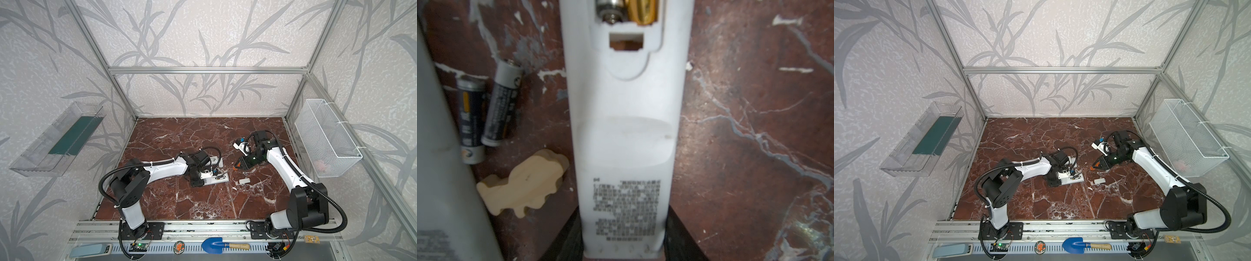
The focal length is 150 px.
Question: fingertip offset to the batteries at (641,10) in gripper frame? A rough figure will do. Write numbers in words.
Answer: Seven millimetres right, one hundred millimetres up, three millimetres forward.

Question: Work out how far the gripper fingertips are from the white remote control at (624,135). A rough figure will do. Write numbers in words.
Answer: Fifty-eight millimetres.

